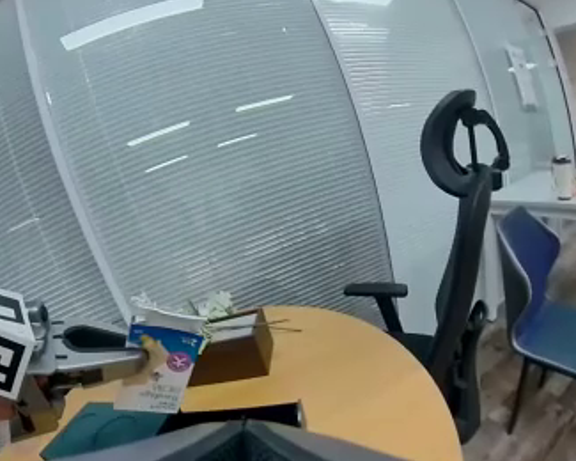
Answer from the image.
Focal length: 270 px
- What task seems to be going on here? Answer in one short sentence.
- A gripper is moving a small packaged item over a table.
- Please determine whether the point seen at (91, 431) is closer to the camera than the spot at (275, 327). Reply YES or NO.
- YES
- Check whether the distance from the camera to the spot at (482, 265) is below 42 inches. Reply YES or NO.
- NO
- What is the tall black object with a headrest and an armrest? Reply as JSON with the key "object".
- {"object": "office chair"}
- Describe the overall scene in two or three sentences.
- A gripper reaches in from the left over a round, light-wood table, holding a small blue and white packet. A brown box with white flowers and a dark green item are also on the table. Behind it are glass partitions with horizontal blinds or stripes, a black office chair and a blue chair.
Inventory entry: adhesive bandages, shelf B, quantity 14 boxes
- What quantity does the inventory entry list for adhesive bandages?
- 14 boxes
